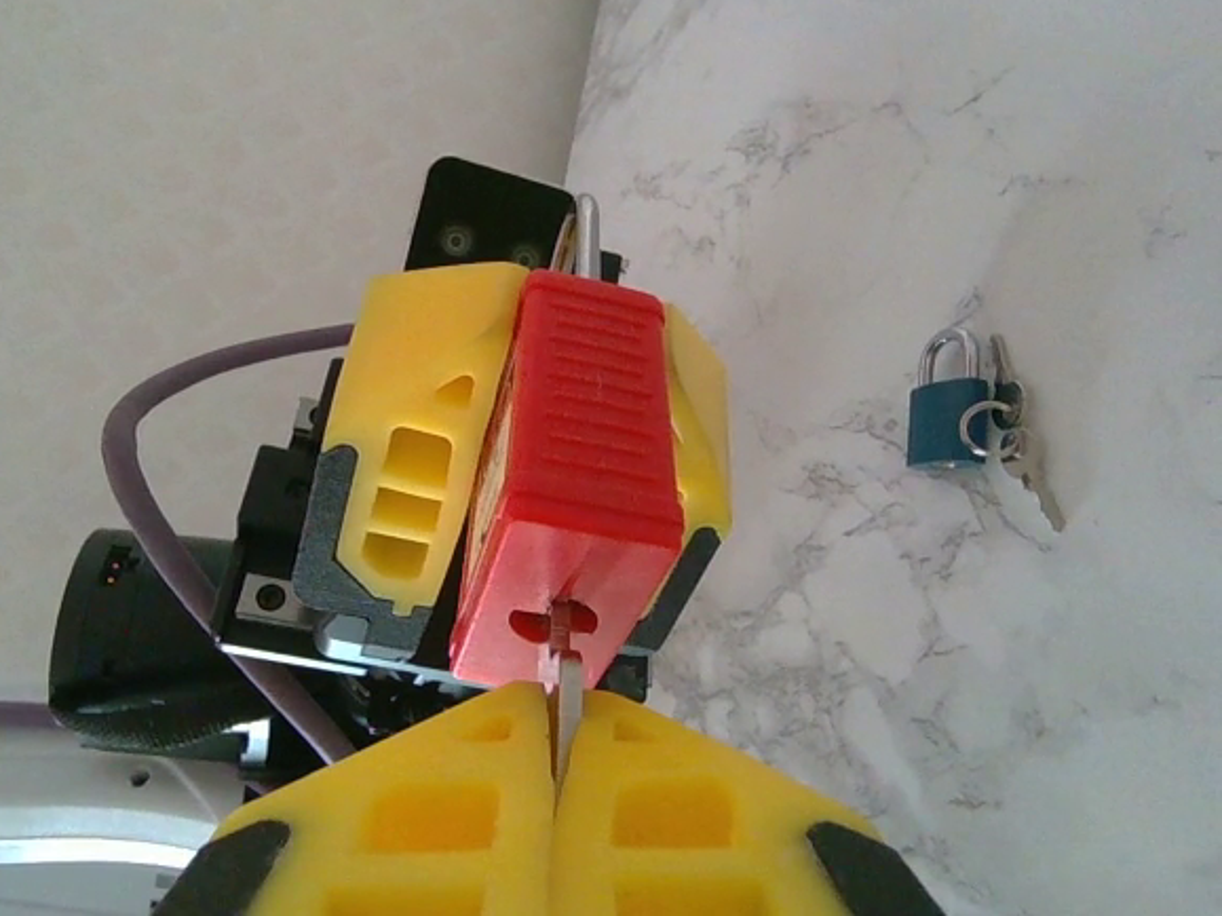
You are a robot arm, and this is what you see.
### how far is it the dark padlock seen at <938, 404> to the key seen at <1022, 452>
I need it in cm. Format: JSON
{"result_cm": 2.7}

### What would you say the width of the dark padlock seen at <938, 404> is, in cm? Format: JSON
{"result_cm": 2.2}

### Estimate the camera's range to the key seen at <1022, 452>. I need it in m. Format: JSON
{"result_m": 0.224}

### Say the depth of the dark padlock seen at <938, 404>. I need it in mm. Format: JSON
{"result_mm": 243}

